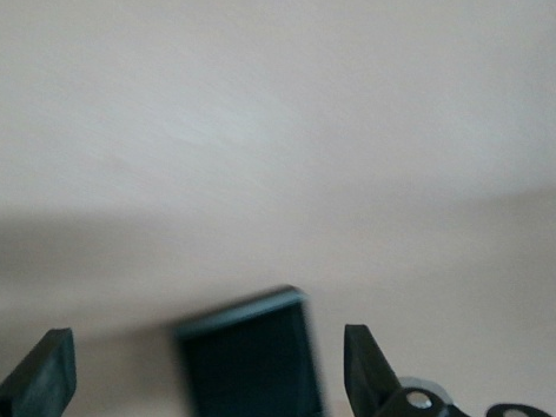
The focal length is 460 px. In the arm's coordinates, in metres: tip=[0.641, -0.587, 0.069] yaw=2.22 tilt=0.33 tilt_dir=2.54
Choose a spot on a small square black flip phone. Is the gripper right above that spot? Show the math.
Small square black flip phone: pixel (247, 369)
Spot straight below the gripper: (174, 285)
Offset right in the picture ≈ 0.036 m
Offset up in the picture ≈ -0.046 m
Picture right, in the arm's axes = (cos(yaw), sin(yaw)) = (cos(2.22), sin(2.22)) = (-0.605, 0.797)
Picture up, in the arm's axes = (-sin(yaw), cos(yaw)) = (-0.797, -0.605)
Move = offset right × picture right + offset up × picture up = 0.036 × (-0.605, 0.797) + (-0.046) × (-0.797, -0.605) = (0.015, 0.057) m
New position = tip + move = (0.641, -0.587) + (0.015, 0.057) = (0.656, -0.530) m
Distance to move = √(0.015² + 0.057²) = 0.059 m
Lined up (within 0.02 m)? 0.059 ≥ 0.02, so no
